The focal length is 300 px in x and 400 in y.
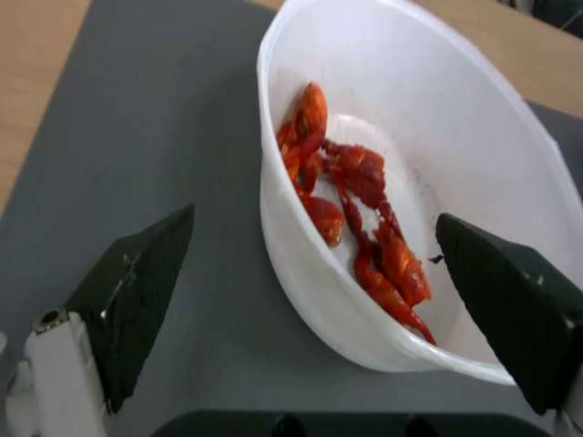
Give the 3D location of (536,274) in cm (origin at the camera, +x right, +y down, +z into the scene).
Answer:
(6.7, 1.1, 8.0)

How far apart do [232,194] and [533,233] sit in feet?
0.763

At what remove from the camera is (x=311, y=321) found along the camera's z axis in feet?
0.646

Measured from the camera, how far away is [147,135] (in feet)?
0.786

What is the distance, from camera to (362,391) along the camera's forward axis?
0.214 meters

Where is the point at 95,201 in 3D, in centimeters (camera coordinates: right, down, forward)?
(-14.0, -1.0, 20.6)

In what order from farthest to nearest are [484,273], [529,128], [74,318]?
[529,128] > [484,273] > [74,318]

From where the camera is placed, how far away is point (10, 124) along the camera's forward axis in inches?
8.21

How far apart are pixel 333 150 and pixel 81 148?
7.74 inches

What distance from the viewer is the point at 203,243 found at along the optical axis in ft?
0.719

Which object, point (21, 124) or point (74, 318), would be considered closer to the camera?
point (74, 318)

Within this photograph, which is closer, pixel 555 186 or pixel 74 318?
pixel 74 318

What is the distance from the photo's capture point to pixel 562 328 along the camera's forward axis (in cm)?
6.8

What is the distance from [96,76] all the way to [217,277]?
0.171m

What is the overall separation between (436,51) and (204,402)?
0.917 ft

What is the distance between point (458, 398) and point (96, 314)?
26.4cm

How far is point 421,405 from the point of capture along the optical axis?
0.734 feet

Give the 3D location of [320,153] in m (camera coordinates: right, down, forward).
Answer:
(0.024, -0.042, 0.248)

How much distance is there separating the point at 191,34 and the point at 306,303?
0.812 ft

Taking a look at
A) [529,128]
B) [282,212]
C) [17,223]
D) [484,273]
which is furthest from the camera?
[529,128]

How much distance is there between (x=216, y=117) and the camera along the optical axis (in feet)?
0.886

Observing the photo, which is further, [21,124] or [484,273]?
[21,124]

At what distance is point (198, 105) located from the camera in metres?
0.269
